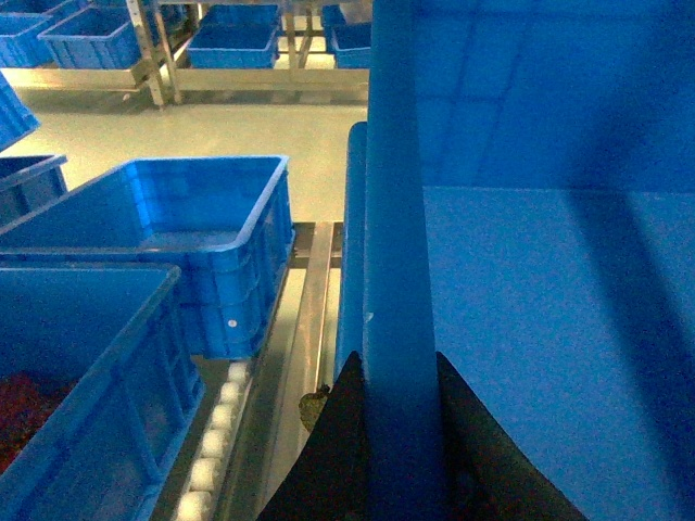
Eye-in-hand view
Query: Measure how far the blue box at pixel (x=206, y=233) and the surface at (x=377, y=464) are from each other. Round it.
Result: 89 centimetres
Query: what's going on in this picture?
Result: a gripper with dark fingers is close up to a big blue surface, with open blue bins, a row of pale rollers and metal rails around it.
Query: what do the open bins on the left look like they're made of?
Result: they look like they're made of plastic.
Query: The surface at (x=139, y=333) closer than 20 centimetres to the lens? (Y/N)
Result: N
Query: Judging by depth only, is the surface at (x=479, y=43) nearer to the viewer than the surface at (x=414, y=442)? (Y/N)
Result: N
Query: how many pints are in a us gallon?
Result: there are 8 pints in a us gallon.
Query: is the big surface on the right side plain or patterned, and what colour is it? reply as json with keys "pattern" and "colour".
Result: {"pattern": "plain", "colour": "blue"}
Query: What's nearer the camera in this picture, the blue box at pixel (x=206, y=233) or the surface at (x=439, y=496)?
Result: the surface at (x=439, y=496)
